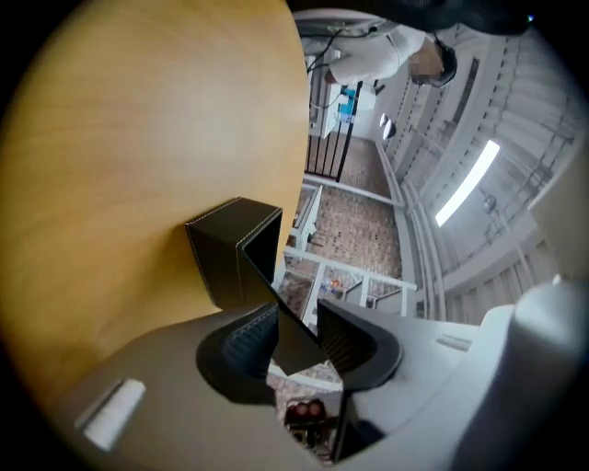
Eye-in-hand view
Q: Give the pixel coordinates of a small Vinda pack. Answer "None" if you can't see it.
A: None
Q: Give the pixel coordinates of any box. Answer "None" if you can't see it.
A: [226, 254]
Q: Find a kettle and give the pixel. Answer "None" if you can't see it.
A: None
